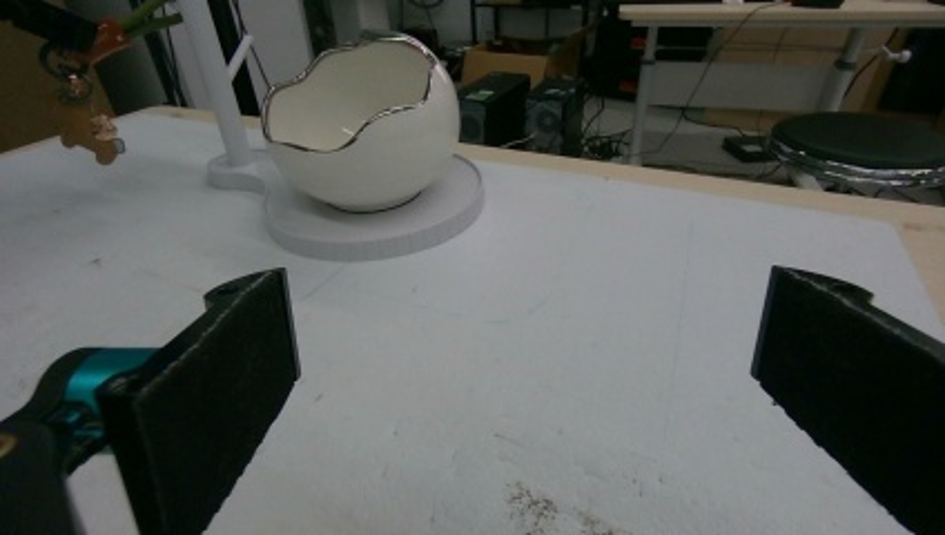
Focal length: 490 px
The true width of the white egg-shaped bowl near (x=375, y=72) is 125 mm.
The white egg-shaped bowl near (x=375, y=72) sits 363 mm from the camera.
